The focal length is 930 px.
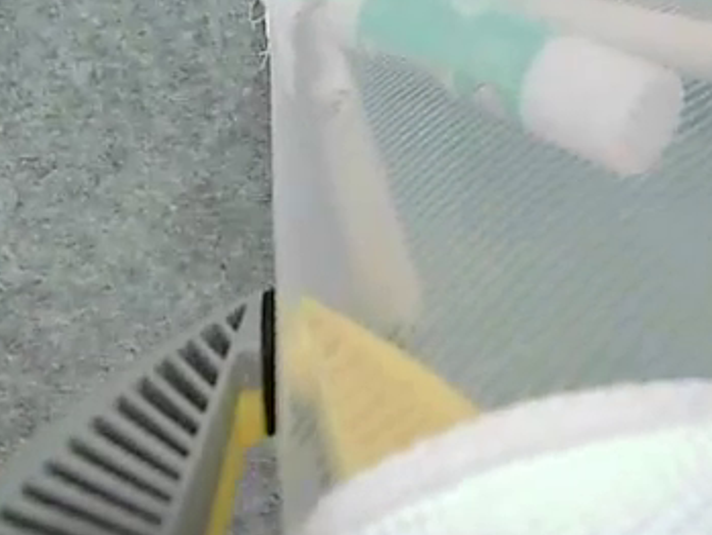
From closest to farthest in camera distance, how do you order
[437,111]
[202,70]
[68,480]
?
[68,480] < [437,111] < [202,70]

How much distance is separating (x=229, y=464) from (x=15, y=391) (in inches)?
7.52

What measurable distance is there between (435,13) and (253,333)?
113 mm

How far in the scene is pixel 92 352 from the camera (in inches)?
10.19

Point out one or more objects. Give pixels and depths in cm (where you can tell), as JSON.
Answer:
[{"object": "green-and-white marker", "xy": [513, 64], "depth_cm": 19.3}, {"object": "translucent mesh pouch", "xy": [655, 248]}]

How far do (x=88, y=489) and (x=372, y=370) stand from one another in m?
0.030

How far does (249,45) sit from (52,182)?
6.6 cm

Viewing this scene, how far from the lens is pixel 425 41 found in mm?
194

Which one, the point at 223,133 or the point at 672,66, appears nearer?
the point at 672,66

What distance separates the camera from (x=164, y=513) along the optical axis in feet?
0.250

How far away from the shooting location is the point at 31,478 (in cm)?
7.8

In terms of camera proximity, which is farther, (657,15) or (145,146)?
(145,146)

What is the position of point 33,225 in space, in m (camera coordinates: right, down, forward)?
(-0.088, -0.011, 0.253)

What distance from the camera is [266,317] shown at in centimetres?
10.9

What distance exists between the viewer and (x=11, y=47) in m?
0.242

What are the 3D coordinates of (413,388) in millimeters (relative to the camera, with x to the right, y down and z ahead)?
(5, 12, 92)

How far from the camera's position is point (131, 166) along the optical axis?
24.8cm

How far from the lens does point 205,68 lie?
0.794ft
